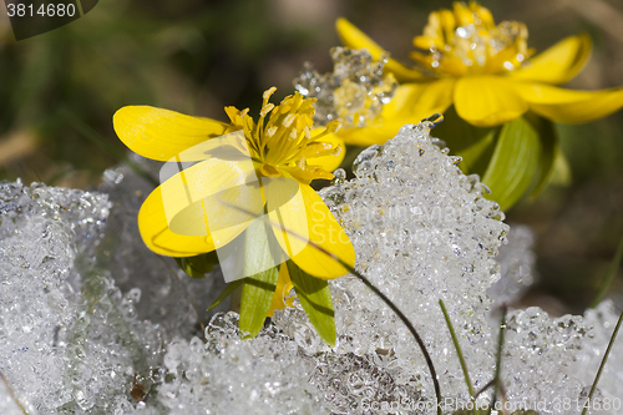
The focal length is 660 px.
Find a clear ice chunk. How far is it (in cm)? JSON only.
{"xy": [348, 87], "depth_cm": 9.4}
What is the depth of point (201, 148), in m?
0.08
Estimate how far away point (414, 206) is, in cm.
7.6
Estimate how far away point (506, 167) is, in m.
0.09
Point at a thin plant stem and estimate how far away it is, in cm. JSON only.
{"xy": [374, 289], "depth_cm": 6.8}
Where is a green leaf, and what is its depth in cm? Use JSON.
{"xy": [258, 281], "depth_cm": 7.2}
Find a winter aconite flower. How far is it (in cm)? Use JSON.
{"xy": [246, 200], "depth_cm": 7.4}
